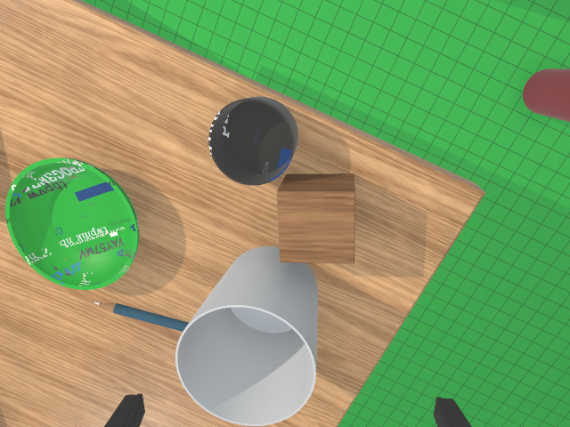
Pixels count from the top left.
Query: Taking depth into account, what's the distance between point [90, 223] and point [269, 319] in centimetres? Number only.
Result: 15.8
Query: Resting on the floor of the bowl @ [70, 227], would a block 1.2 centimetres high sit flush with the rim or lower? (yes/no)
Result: yes
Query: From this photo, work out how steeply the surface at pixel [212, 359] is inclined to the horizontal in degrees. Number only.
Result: 87
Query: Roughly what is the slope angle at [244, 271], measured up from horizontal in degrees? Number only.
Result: 87
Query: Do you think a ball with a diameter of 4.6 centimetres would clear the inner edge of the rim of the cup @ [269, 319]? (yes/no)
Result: yes
